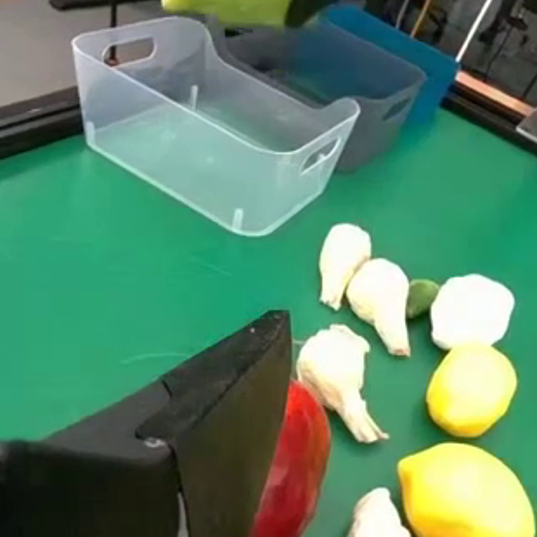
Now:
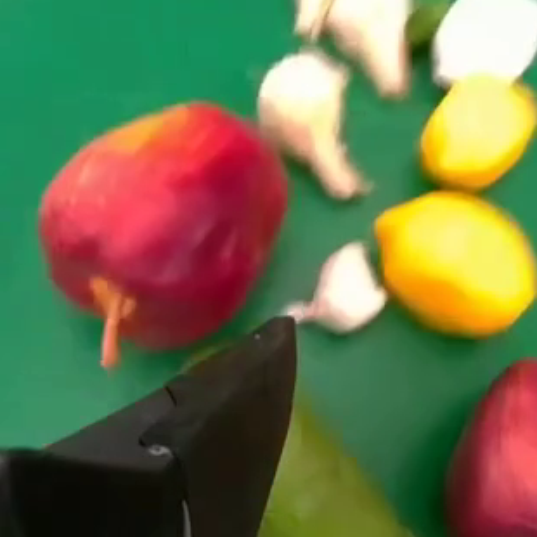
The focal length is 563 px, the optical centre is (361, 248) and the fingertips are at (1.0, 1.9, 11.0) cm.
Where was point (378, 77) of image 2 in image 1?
[388, 338]
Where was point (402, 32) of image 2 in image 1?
[406, 306]
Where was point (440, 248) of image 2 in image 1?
[457, 492]
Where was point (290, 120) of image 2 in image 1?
[326, 379]
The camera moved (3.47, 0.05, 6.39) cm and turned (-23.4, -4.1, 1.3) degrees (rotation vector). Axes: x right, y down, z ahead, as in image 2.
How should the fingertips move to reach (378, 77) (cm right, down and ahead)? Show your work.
Match in image 1: (388, 338)
Lens distortion: small
With the camera's turn undone = (388, 338) rotated by (23.4, 4.1, -1.3) degrees = (429, 103)
Shift in x = 429 − 378 = 51 px
Pixels from centre = 429 − 361 = 68 px
Depth = (focal length × move right − pixels from centre × move ahead) / shift = (563 × 3.47 − 68 × 6.39) / 51 = (1953.61 − 434.52) / 51 = 1519.09 / 51 = 29.8 cm
Right of the camera = (x − centre x) × depth / focal length = (378 − 361) × 29.8 / 563 = 0.9 cm
Down from the camera = (y − centre y) × depth / focal length = (77 − 248) × 29.8 / 563 = -9.1 cm
From the fingertips = (right, down, depth) − fingertips = (0.9, -9.1, 29.8) − (1.0, 1.9, 11.0) = (-0.1, -11.0, 18.8) cm
If I closed now, would that point be between the fingertips? no
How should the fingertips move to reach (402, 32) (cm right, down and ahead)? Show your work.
Match in image 1: (406, 306)
Lens distortion: small
With the camera's turn undone = (406, 306) rotated by (23.4, 4.1, -1.3) degrees = (449, 68)
Shift in x = 449 − 402 = 47 px
Pixels from centre = 449 − 361 = 88 px
Depth = (focal length × move right − pixels from centre × move ahead) / shift = (563 × 3.47 − 88 × 6.39) / 47 = (1953.61 − 562.32) / 47 = 1391.29 / 47 = 29.6 cm
Right of the camera = (x − centre x) × depth / focal length = (402 − 361) × 29.6 / 563 = 2.2 cm
Down from the camera = (y − centre y) × depth / focal length = (32 − 248) × 29.6 / 563 = -11.4 cm
From the fingertips = (right, down, depth) − fingertips = (2.2, -11.4, 29.6) − (1.0, 1.9, 11.0) = (1.2, -13.3, 18.6) cm
If I closed now, would that point be between the fingertips? no
